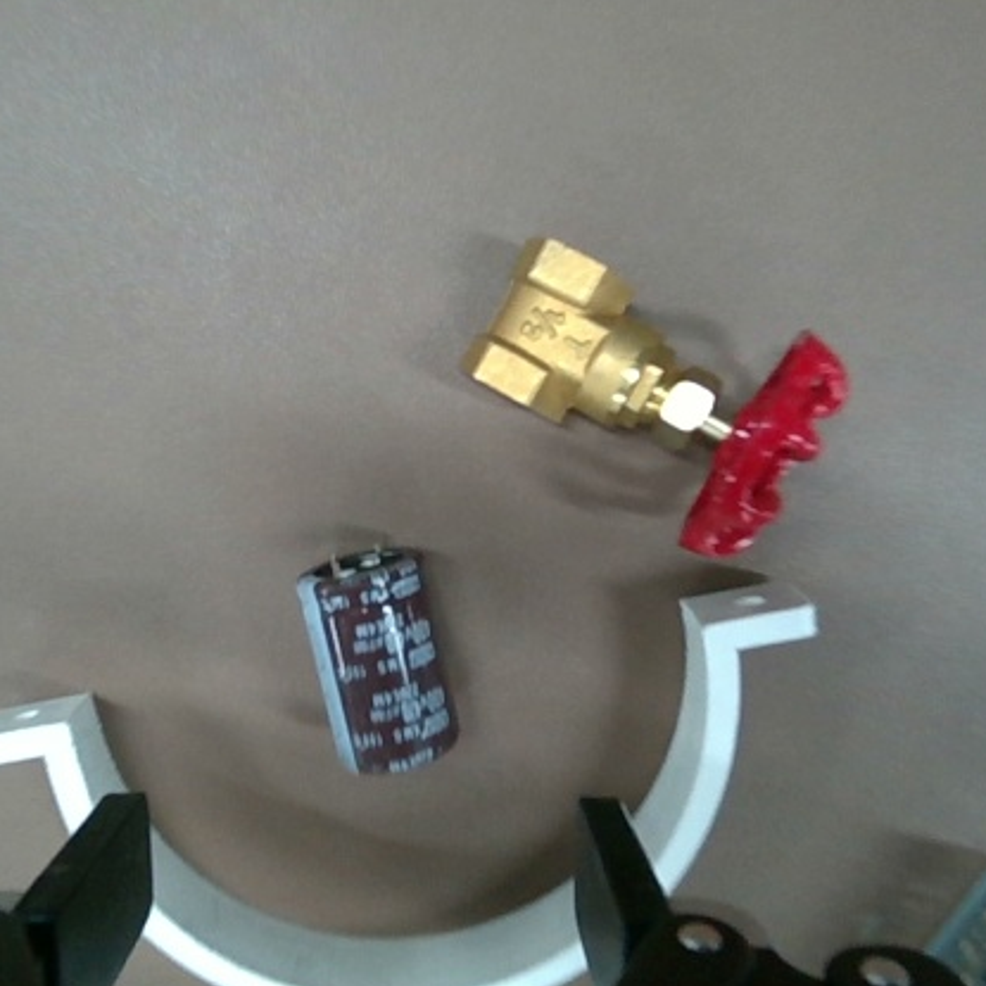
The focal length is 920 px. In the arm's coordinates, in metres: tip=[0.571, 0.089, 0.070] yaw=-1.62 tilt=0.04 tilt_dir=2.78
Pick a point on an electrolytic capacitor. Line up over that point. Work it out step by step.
Electrolytic capacitor: pixel (383, 661)
Going straight down, the gripper lands at: (375, 765)
Offset right in the picture ≈ 0.002 m
Offset up in the picture ≈ 0.024 m
Picture right, in the arm's axes = (cos(yaw), sin(yaw)) = (cos(-1.62), sin(-1.62)) = (-0.049, -0.999)
Picture up, in the arm's axes = (-sin(yaw), cos(yaw)) = (0.999, -0.049)
Move = offset right × picture right + offset up × picture up = 0.002 × (-0.049, -0.999) + 0.024 × (0.999, -0.049) = (0.024, -0.003) m
Goal = tip + move = (0.571, 0.089) + (0.024, -0.003) = (0.595, 0.086) m
Length of the move = √(0.024² + (-0.003)²) = 0.024 m
Already lined up (within 0.02 m)? 0.024 ≥ 0.02, so no
